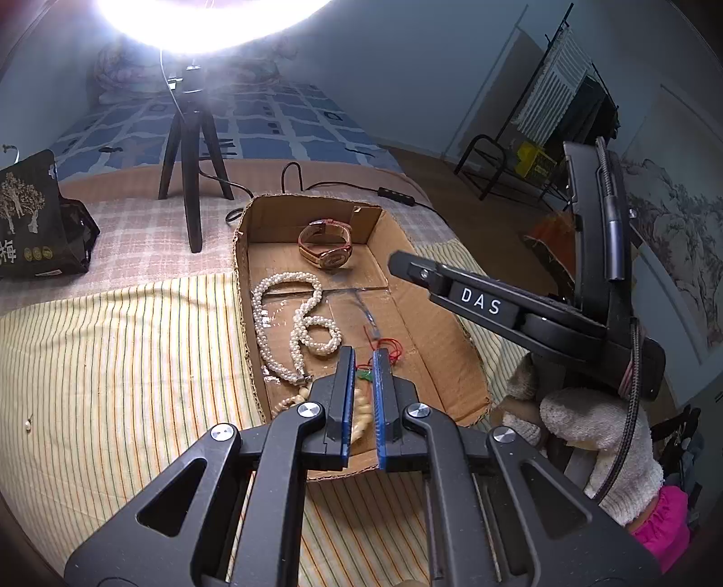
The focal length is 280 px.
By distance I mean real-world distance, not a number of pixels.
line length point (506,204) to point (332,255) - 199.6 centimeters
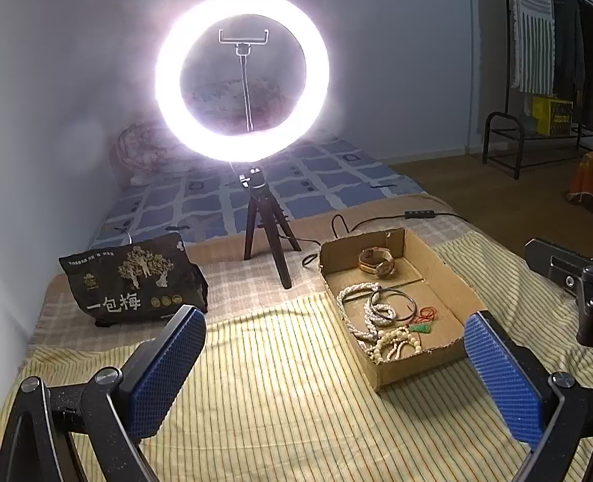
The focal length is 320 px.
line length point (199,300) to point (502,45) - 257.2 centimeters
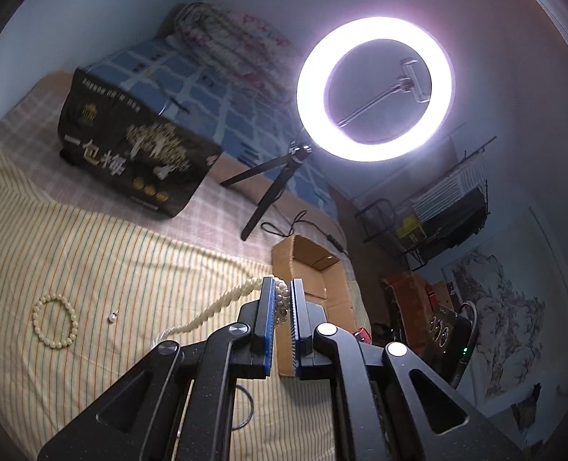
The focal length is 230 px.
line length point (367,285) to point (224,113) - 149.9 centimeters
